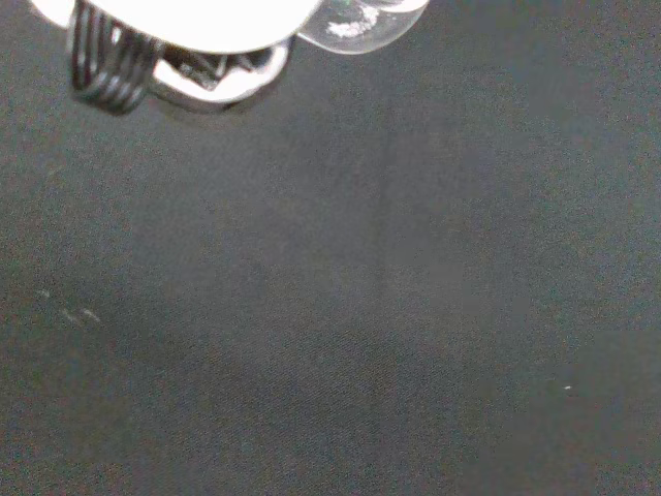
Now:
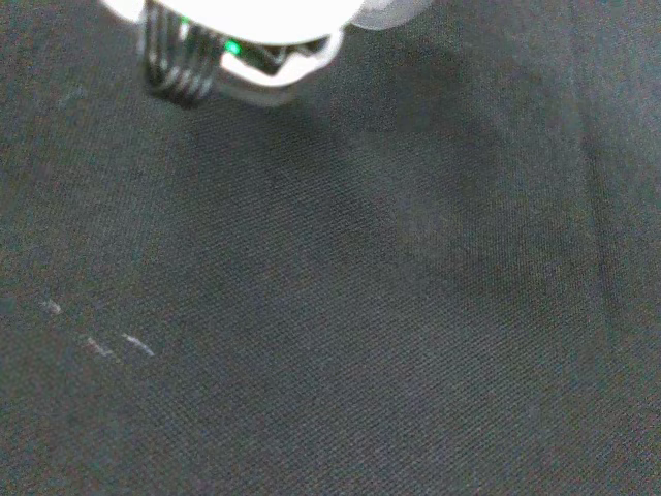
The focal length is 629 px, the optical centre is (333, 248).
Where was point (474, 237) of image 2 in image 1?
[303, 254]
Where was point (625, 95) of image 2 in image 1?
[420, 161]
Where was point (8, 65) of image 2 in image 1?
[19, 149]
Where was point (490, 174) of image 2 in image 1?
[318, 214]
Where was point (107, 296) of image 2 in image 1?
[77, 286]
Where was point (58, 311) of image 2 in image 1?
[50, 294]
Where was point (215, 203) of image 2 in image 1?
[141, 233]
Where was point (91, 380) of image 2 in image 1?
[68, 332]
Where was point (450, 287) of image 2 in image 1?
[284, 285]
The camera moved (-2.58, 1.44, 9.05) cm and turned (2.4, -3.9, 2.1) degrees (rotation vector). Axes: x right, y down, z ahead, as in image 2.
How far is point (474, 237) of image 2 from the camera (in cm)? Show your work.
Match in image 1: (303, 254)
Lens distortion: small
With the camera's turn undone = (303, 254) rotated by (-2.4, 3.9, -2.1) degrees = (347, 281)
Disparity in x = 347 − 474 = -127 px
Pixels from centre = 347 − 333 = 14 px
Depth = (focal length × move right − pixels from centre × move ahead) ÷ disparity = (629 × (-2.58) − 14 × 9.05) ÷ (-127) = (-1622.82 − 126.7) ÷ (-127) = -1749.52 ÷ (-127) = 13.8 cm
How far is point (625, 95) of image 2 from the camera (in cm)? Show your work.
Match in image 1: (420, 161)
Lens distortion: small
With the camera's turn undone = (420, 161) rotated by (-2.4, 3.9, -2.1) degrees = (461, 183)
Disparity in x = 461 − 625 = -164 px
Pixels from centre = 461 − 333 = 128 px
Depth = (focal length × move right − pixels from centre × move ahead) ÷ disparity = (629 × (-2.58) − 128 × 9.05) ÷ (-164) = (-1622.82 − 1158.4) ÷ (-164) = -2781.22 ÷ (-164) = 17.0 cm
